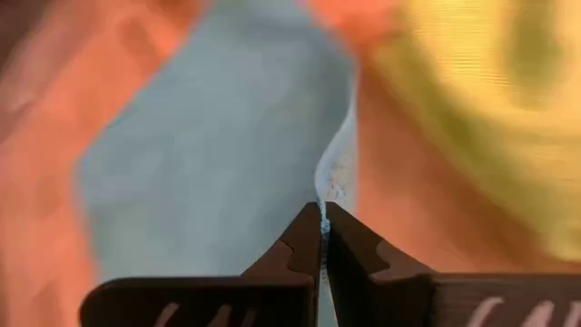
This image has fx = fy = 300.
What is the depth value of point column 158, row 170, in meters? 0.264 meters
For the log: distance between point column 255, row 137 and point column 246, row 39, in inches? 3.5 inches
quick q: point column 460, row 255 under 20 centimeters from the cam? yes
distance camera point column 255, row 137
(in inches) 8.7 inches
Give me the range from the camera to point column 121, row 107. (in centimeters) 31.1 centimeters
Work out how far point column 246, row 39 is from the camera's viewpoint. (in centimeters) 24.7 centimeters
